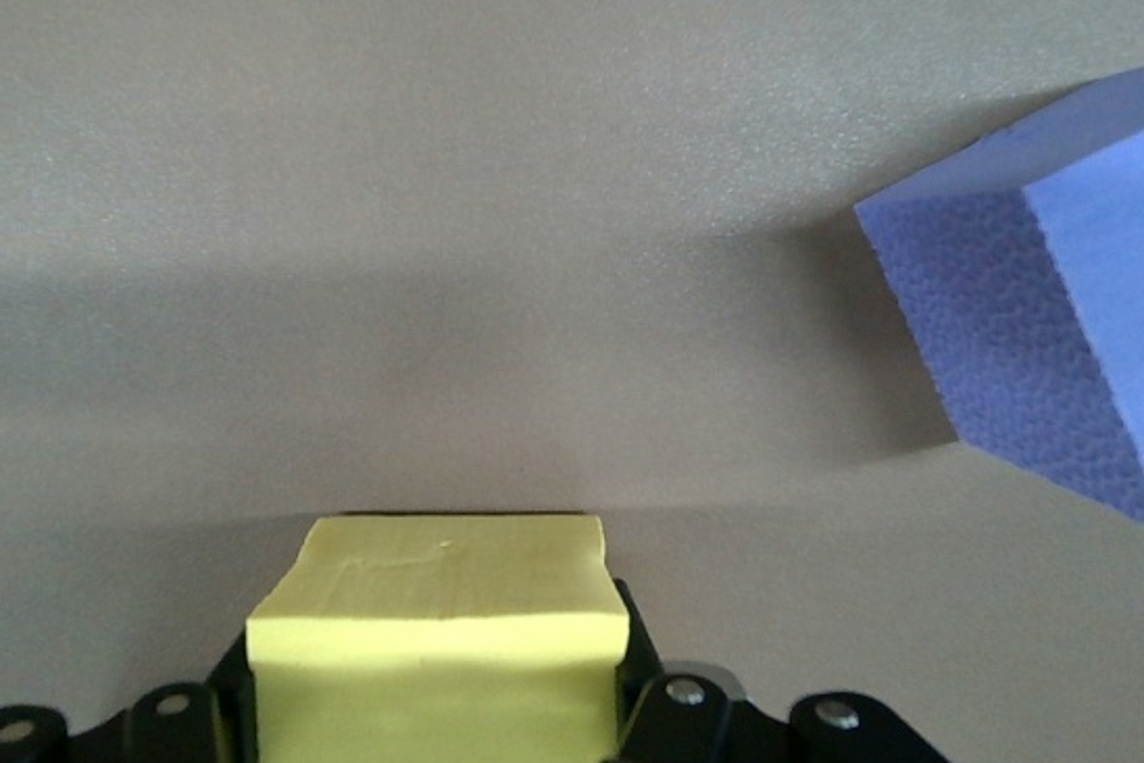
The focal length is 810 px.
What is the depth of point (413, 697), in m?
0.124
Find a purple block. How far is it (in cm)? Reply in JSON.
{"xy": [1020, 247], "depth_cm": 12.4}
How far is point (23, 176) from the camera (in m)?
0.178
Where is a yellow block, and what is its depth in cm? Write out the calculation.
Position in the image: (436, 653)
Edges: (253, 667), (613, 667)
Size in pixels = 613 − 253 = 360 px
True size ≈ 5.6 cm
Distance = focal length × true size ÷ size in pixels = 810 × 5.6 ÷ 360 = 12.6 cm
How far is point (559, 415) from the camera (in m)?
0.180
